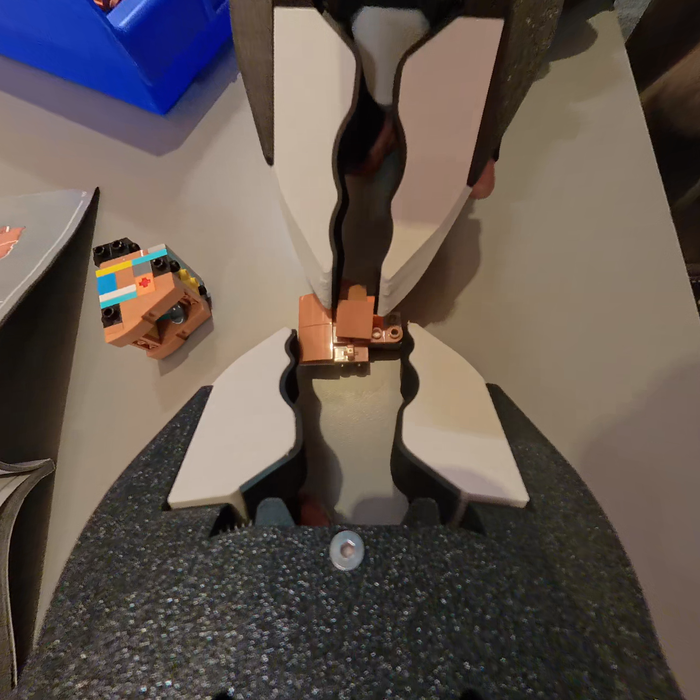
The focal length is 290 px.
Q: How far into the scene is the blue bin @ [94, 49], counting from the camera (centimetres)?
A: ~16.5 cm.
Q: How far into the scene is the flat brown tile @ [354, 322], counting from the camera (centimetres)?
A: ~12.7 cm.
Q: How far into the scene is the multicoloured lego block @ [147, 299], counting from the camera (centimetres)?
A: ~12.6 cm.
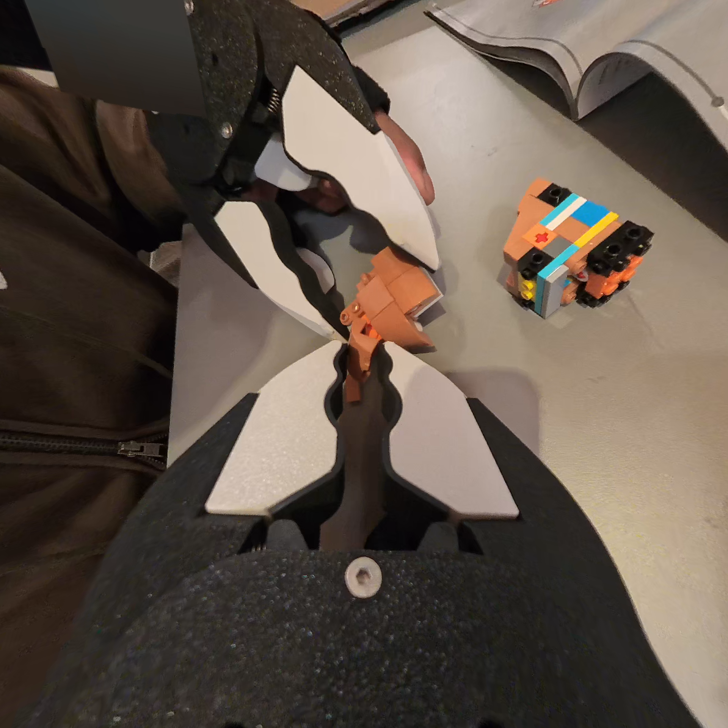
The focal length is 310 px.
Q: How far into the scene is the point at [644, 461], counting from the camera (centimetres)?
A: ~11.2 cm.
Q: How far into the scene is the point at [386, 264], counting from the camera (centimetres)?
A: ~14.0 cm.
Q: How far into the scene is the point at [374, 210], counting from the camera (centimetres)?
A: ~12.3 cm.
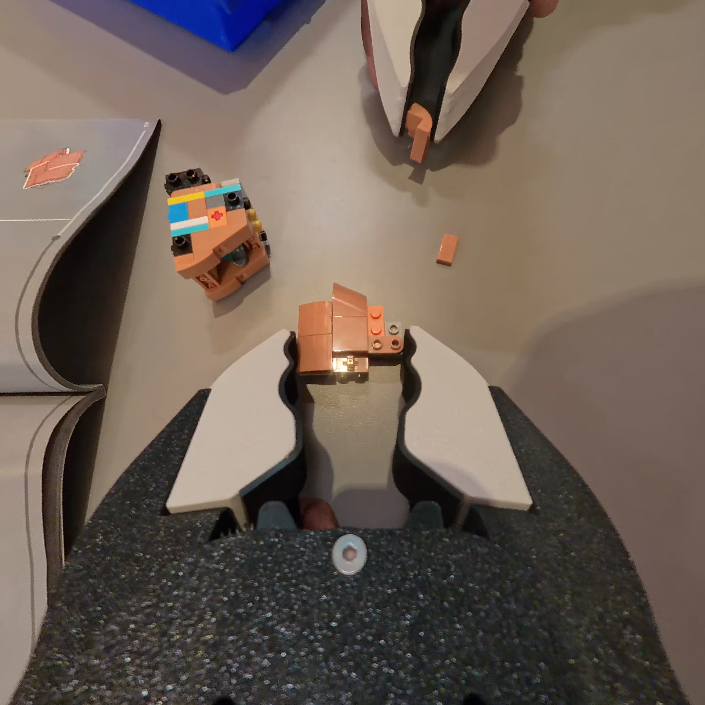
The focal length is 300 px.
Q: How far into the scene is the small brown lego assembly @ [343, 330], counting from the camera (centimetres)?
A: ~13.1 cm.
Q: How far into the scene is the open instruction booklet @ [46, 236], counting from the camera (centimetres)?
A: ~12.6 cm.
Q: How far into the scene is the point at [563, 200], counting from the camera (centimetres)?
A: ~16.2 cm.
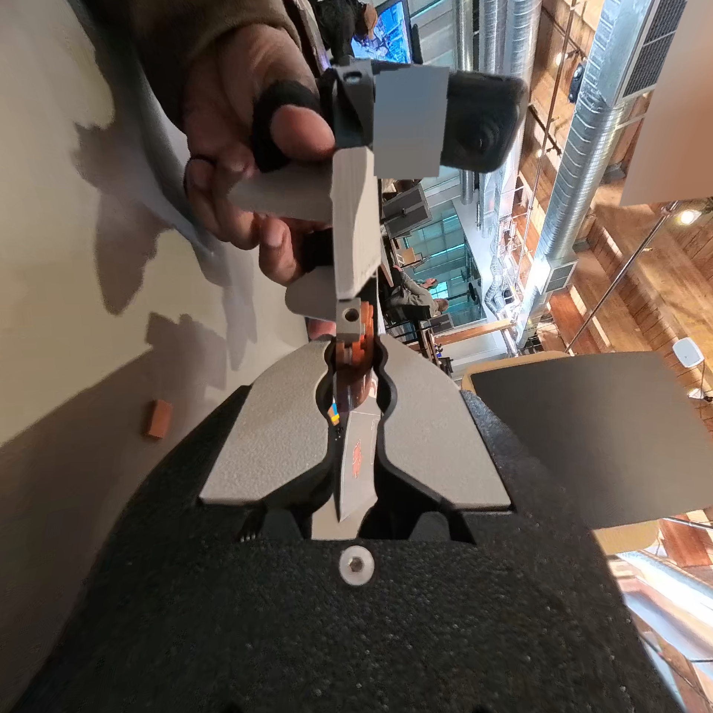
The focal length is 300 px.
Q: How far into the scene is the assembly @ [358, 355], counting from the camera (centimetres)?
A: ~12.0 cm.
Q: How far into the scene is the point at [284, 680], counting from the camera (centimetres)?
A: ~3.9 cm.
Q: How far into the scene is the point at [208, 322], counting from the camera (centimetres)?
A: ~18.0 cm.
